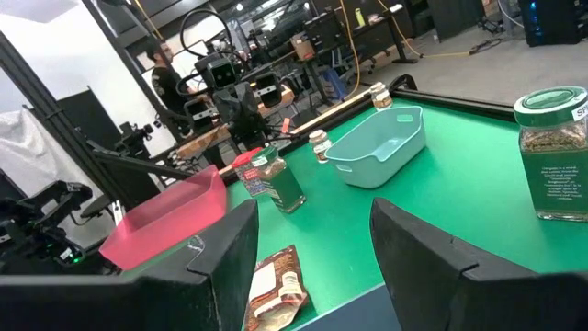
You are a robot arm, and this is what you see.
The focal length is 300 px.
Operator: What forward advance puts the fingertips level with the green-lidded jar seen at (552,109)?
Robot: Something like 12.1 centimetres.
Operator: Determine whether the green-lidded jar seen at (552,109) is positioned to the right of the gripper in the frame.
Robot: yes
